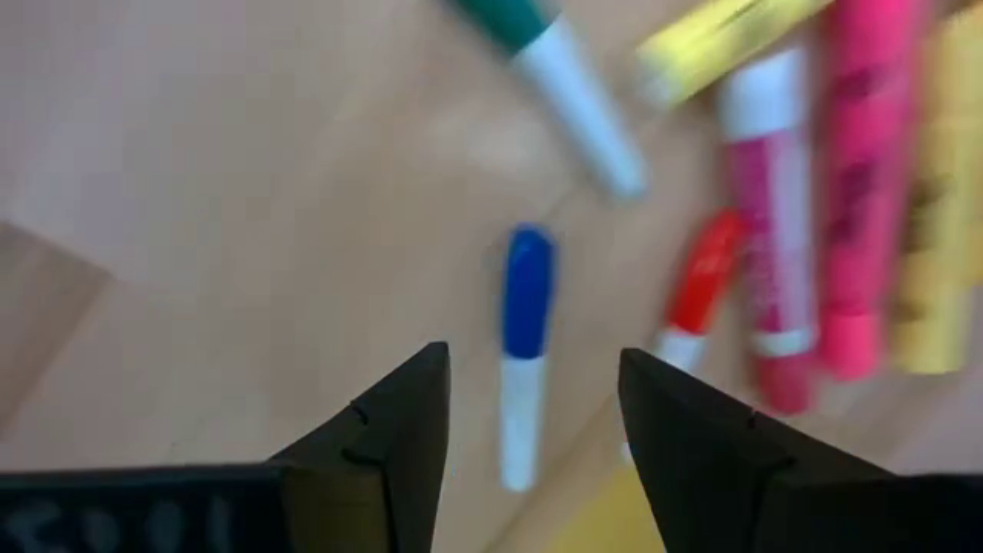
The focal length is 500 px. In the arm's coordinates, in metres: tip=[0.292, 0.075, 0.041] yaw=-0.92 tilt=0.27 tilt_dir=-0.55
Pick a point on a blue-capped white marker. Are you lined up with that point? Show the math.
Blue-capped white marker: pixel (522, 361)
Spot straight below the gripper: (503, 320)
Gap right in the image ~ 0.006 m
Gap up in the image ~ -0.012 m
Image right, in the arm's axes = (cos(yaw), sin(yaw)) = (cos(-0.92), sin(-0.92)) = (0.606, -0.796)
Image up, in the arm's axes = (-sin(yaw), cos(yaw)) = (0.796, 0.606)
Move = gap right * image right + gap up * image up = 0.006 * (0.606, -0.796) + (-0.012) * (0.796, 0.606) = (-0.006, -0.012) m
Goal = tip + move = (0.292, 0.075) + (-0.006, -0.012) = (0.286, 0.063) m
Distance to move = sqrt((-0.006)**2 + (-0.012)**2) = 0.013 m
Lined up (within 0.02 m)? 0.013 < 0.02, so yes
